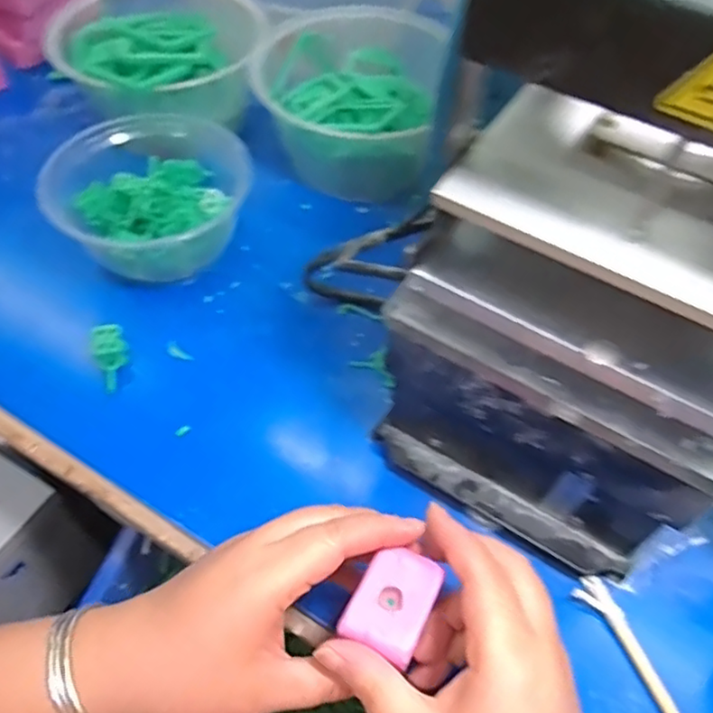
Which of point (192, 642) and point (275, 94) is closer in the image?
point (192, 642)

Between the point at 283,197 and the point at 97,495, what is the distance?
27.6 cm

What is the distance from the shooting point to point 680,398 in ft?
0.725

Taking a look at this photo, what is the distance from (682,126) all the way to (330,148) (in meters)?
0.315

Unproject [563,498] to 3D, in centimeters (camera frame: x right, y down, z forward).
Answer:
(10.6, 7.4, 31.4)

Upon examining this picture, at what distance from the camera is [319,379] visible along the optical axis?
41.9 cm

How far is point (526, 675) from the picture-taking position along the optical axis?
0.698ft

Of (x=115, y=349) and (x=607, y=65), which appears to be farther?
(x=115, y=349)

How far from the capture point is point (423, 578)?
253mm

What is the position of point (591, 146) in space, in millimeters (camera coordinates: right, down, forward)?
(87, -76, 241)

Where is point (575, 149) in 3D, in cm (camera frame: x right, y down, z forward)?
(8.1, -7.5, 24.2)

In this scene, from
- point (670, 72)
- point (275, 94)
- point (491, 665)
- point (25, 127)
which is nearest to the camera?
point (670, 72)

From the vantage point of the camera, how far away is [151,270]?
437 mm

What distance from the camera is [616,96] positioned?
181 millimetres

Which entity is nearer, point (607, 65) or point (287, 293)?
point (607, 65)

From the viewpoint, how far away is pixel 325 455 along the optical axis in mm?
473

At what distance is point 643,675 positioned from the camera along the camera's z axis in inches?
11.66

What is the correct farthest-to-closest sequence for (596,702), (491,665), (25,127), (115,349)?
(25,127) → (115,349) → (596,702) → (491,665)

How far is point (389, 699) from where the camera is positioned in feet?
0.730

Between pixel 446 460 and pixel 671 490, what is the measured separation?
0.124m

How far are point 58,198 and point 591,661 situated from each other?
436mm

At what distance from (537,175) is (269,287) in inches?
10.09

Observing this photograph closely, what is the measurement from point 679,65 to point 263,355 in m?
0.321
